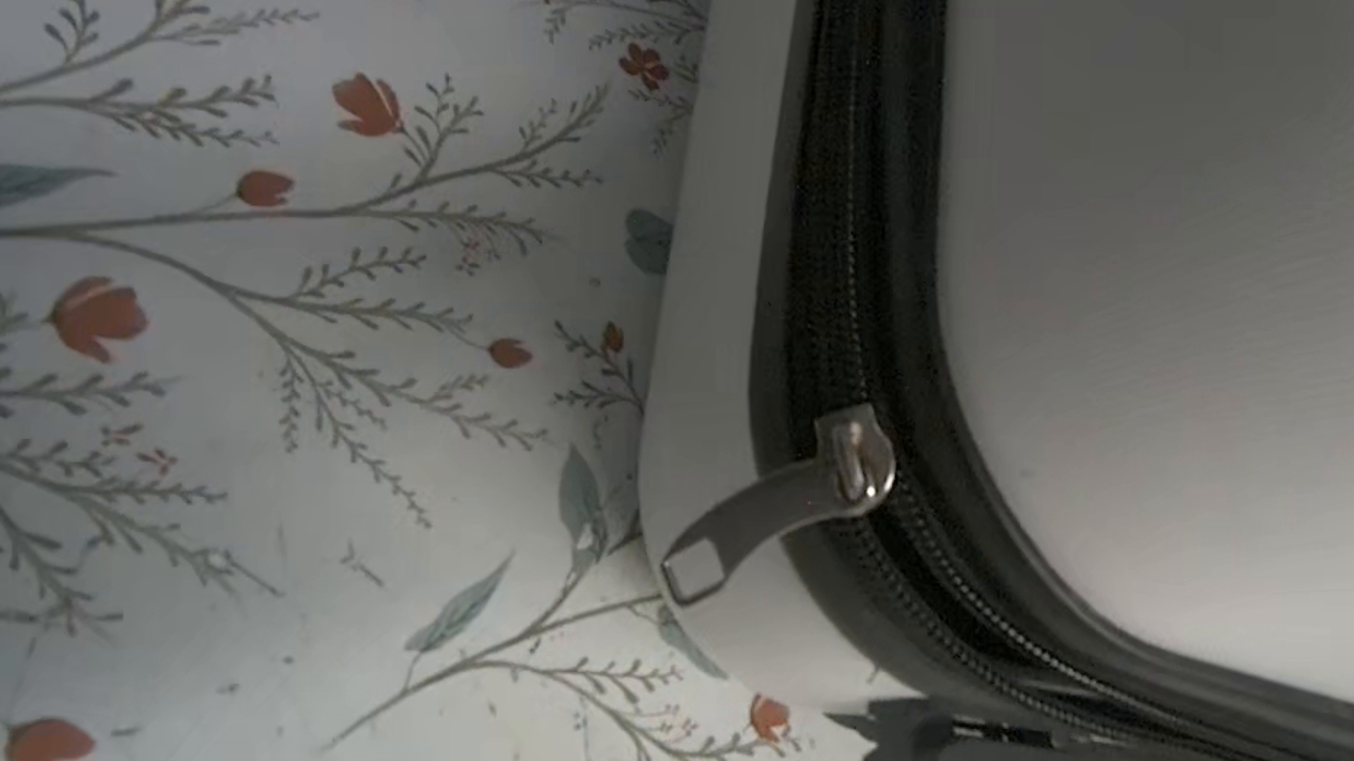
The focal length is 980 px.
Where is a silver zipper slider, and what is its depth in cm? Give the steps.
Location: (834, 486)
Endpoints: (662, 560), (889, 441)
Span in the image = sqrt((889 - 662)^2 + (560 - 441)^2) = 256 px
Actual span: about 4.0 cm
Distance = focal length * actual span / span in the image = 980 * 4.0 / 256 = 15.3 cm
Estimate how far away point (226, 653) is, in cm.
18.7
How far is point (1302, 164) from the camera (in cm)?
10.4
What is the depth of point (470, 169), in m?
0.246
